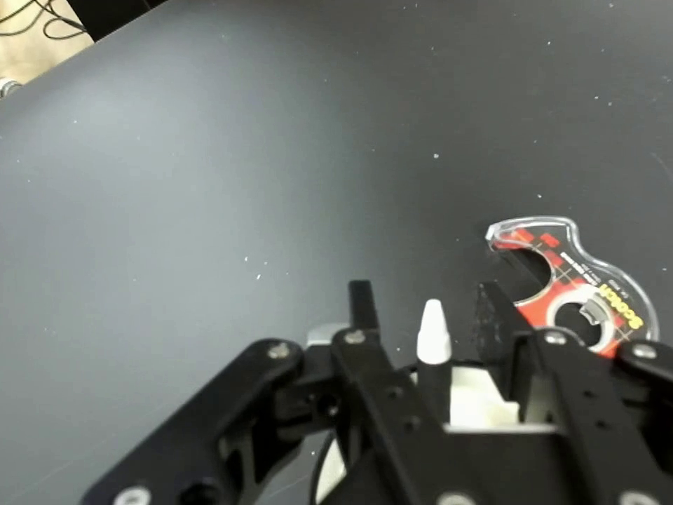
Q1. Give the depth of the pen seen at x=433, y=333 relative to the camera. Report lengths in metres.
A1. approximately 0.159m

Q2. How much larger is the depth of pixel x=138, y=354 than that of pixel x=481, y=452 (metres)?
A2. approximately 0.186m

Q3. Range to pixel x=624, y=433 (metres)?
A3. approximately 0.086m

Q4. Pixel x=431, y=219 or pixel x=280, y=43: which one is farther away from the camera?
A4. pixel x=280, y=43

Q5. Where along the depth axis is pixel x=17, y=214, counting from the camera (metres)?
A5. approximately 0.315m

